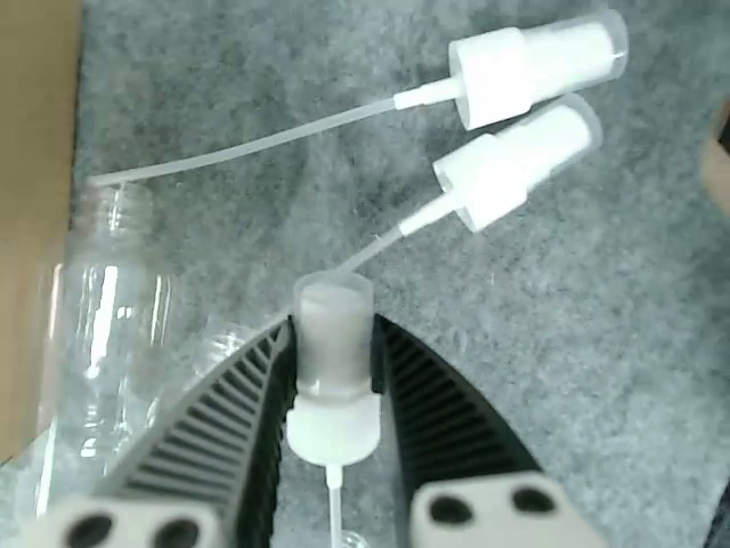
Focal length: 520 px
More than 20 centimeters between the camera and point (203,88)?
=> no
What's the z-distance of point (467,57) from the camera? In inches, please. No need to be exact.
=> 5 inches
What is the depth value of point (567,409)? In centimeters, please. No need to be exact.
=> 16 centimeters
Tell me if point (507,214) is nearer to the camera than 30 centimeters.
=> yes
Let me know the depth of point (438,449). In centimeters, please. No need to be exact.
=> 9 centimeters
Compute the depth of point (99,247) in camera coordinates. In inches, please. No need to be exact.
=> 6 inches
